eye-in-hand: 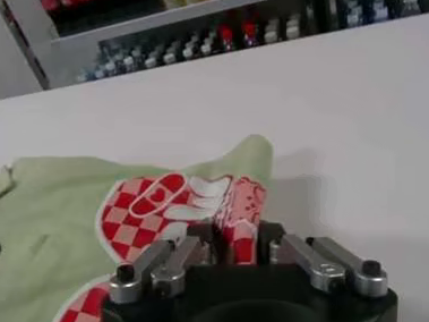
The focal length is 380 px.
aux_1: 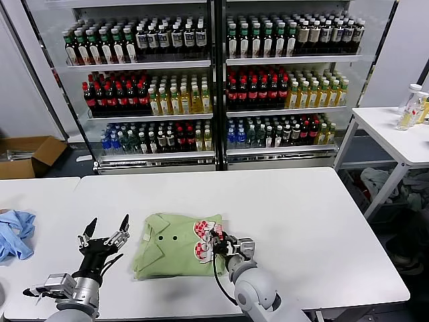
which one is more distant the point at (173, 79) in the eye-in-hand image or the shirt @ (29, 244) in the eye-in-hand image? point at (173, 79) in the eye-in-hand image
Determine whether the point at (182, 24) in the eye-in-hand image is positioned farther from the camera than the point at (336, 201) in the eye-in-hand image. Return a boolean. True
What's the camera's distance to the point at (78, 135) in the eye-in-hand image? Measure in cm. 43.7
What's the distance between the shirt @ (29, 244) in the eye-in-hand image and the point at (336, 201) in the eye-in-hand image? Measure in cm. 23.2
